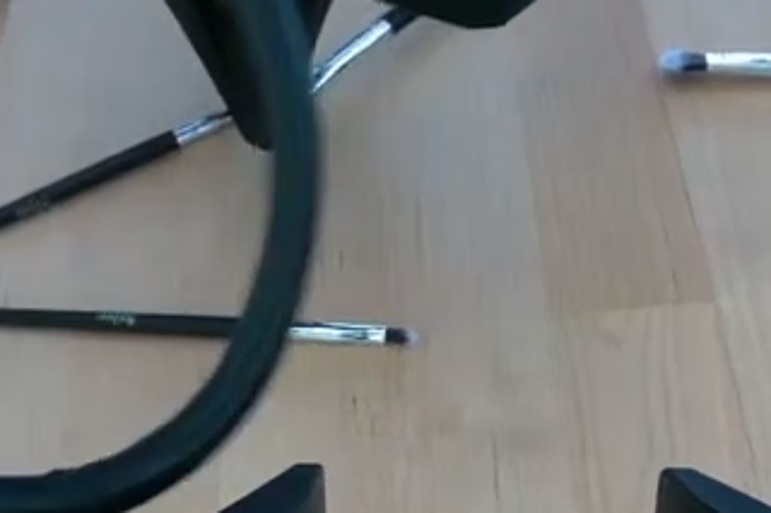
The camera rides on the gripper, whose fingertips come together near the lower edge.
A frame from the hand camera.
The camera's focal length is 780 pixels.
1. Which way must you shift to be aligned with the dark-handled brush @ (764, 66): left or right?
right
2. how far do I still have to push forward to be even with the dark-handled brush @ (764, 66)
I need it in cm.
16.9 cm
